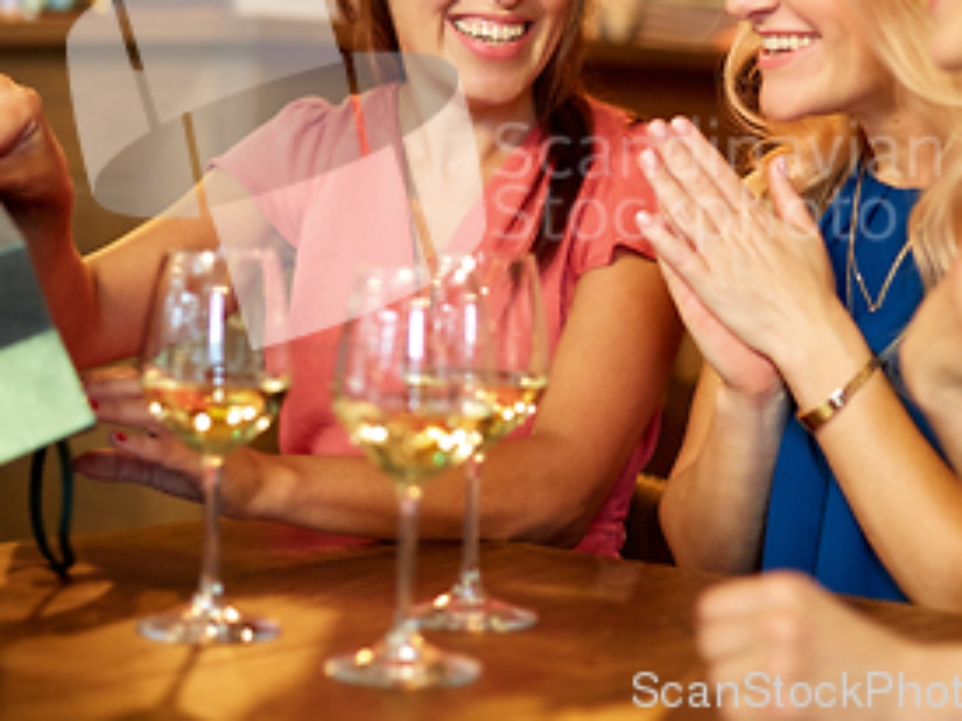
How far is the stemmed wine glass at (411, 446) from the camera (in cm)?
95.8
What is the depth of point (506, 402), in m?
1.020
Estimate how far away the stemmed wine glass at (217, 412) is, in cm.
99.8
